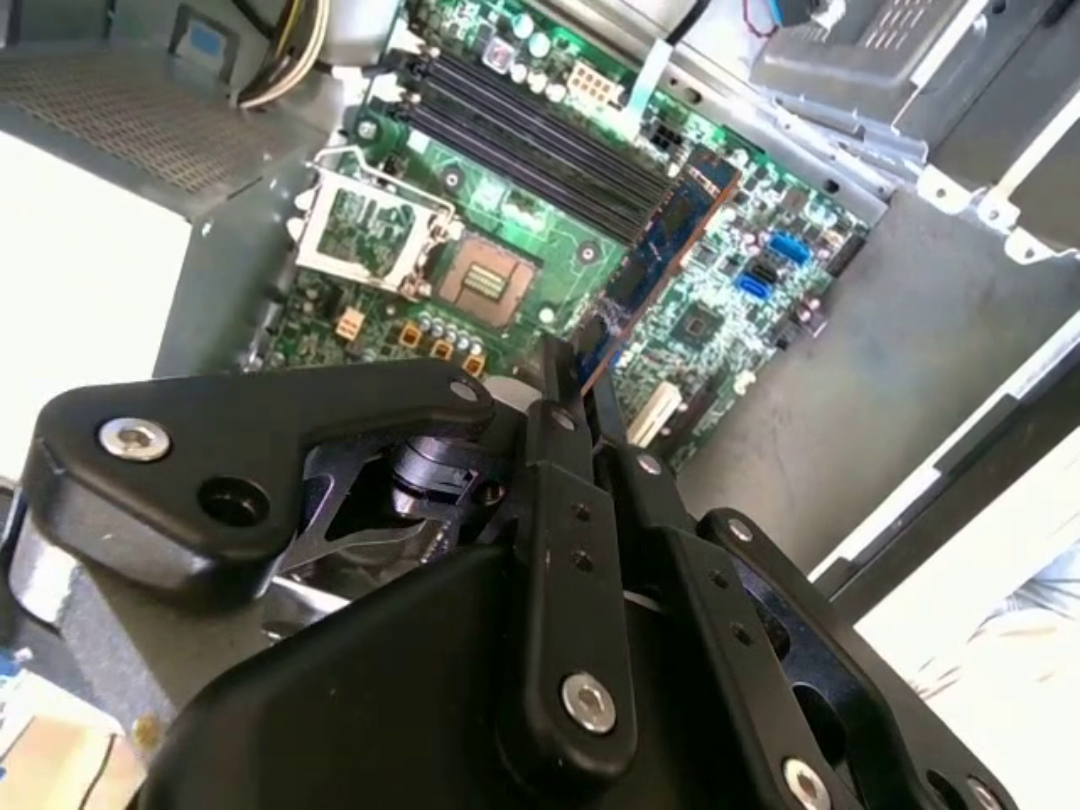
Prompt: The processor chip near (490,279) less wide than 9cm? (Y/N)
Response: Y

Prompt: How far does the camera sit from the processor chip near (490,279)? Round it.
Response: The camera sees the processor chip near (490,279) at a depth of 0.34m.

